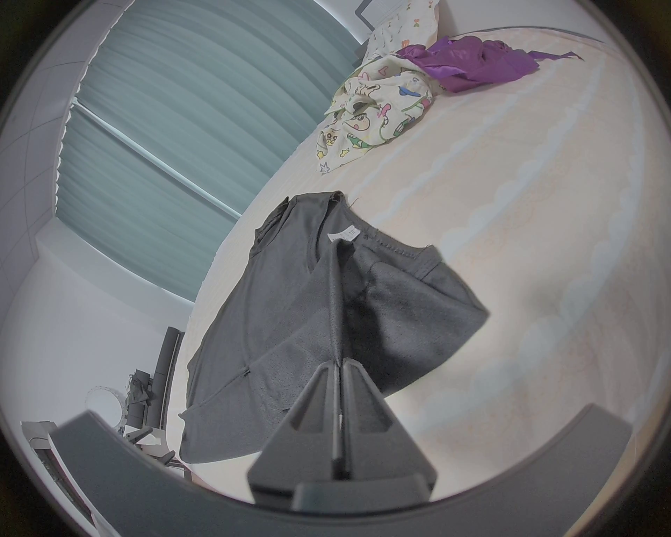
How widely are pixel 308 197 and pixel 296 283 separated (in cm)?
16.6

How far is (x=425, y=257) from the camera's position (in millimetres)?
110

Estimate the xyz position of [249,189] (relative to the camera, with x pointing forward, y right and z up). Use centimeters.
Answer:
(144.6, -76.4, 70.4)

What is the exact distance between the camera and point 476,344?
7.3cm

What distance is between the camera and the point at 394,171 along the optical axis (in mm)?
188

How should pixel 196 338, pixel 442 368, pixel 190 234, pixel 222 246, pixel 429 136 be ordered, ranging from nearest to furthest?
pixel 442 368
pixel 429 136
pixel 196 338
pixel 222 246
pixel 190 234

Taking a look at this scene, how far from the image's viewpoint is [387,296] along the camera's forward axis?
112mm

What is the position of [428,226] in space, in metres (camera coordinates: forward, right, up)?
(0.127, 0.071, 0.032)

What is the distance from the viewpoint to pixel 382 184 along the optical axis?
0.19m

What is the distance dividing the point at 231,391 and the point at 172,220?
1996mm

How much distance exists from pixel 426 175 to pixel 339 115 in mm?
265

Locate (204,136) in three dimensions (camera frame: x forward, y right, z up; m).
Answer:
(1.038, -1.045, 1.049)

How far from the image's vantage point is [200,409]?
0.814 feet

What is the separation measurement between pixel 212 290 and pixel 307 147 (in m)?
0.77

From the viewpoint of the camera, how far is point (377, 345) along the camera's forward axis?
0.10 meters

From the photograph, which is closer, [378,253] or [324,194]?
[378,253]

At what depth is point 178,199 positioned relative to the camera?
1283mm

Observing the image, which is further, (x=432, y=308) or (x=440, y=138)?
(x=440, y=138)

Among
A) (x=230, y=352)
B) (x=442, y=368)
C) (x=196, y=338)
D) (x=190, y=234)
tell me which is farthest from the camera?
(x=190, y=234)

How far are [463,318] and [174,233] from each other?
88.72 inches

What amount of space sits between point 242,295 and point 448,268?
1.135ft

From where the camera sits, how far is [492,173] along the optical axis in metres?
0.10

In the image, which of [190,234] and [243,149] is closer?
[243,149]
